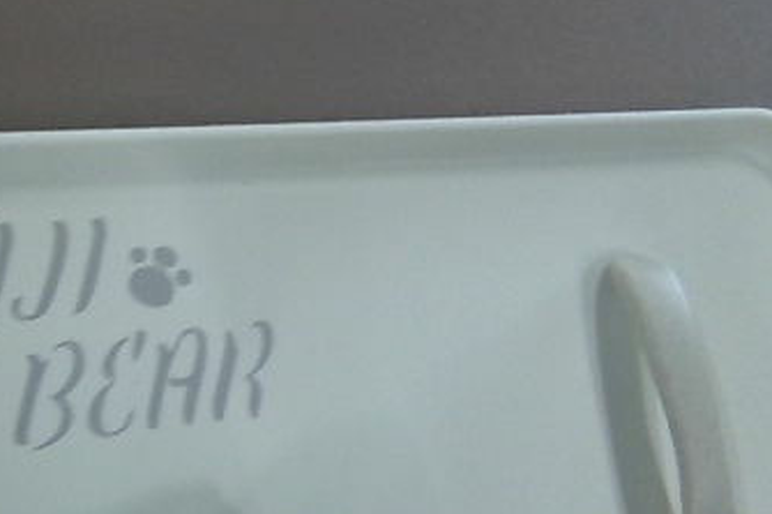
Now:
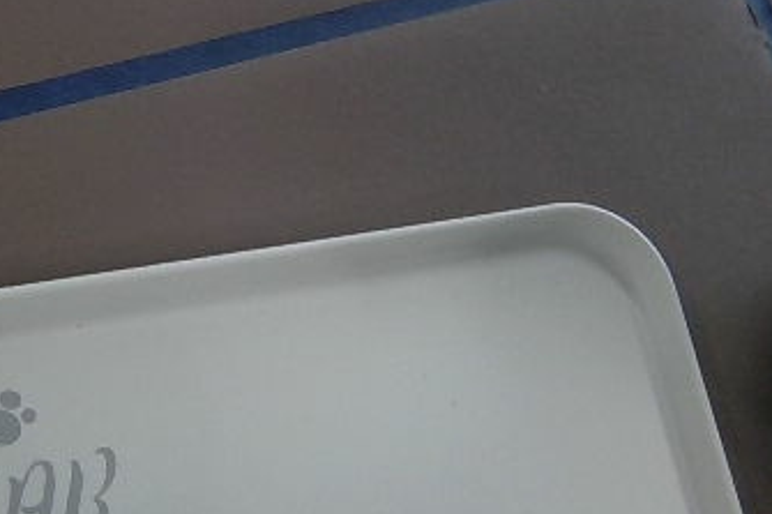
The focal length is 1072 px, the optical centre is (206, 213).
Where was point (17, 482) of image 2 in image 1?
[166, 350]
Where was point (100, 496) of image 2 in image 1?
[253, 375]
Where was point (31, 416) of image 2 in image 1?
[186, 277]
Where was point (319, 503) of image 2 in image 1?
[479, 406]
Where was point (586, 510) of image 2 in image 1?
[742, 441]
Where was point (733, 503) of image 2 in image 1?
out of view
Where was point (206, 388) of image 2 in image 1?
[371, 269]
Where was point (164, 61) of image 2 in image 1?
out of view
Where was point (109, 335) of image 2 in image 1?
[273, 199]
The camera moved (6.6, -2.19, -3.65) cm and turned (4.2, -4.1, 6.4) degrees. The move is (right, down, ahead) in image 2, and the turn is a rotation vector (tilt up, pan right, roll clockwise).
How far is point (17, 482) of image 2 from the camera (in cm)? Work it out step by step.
Match in image 1: (166, 350)
Lens distortion: small
Corrected for the turn = (166, 350) rotated by (-4.2, 4.1, -6.4) degrees = (263, 430)
Disparity in x = 263 - 17 = 246 px
Pixels from centre = 263 - 206 = 57 px
Depth = (focal length · move right - pixels from centre · move ahead) / disparity = (1072 · 6.6 - 57 · (-3.65)) / 246 = (7075.2 - (-208.05)) / 246 = 7283.25 / 246 = 29.6 cm
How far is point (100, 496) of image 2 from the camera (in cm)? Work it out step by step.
Match in image 1: (253, 375)
Lens distortion: small
Corrected for the turn = (253, 375) rotated by (-4.2, 4.1, -6.4) degrees = (354, 447)
Disparity in x = 354 - 100 = 254 px
Pixels from centre = 354 - 206 = 148 px
Depth = (focal length · move right - pixels from centre · move ahead) / disparity = (1072 · 6.6 - 148 · (-3.65)) / 254 = (7075.2 - (-540.2)) / 254 = 7615.4 / 254 = 30.0 cm
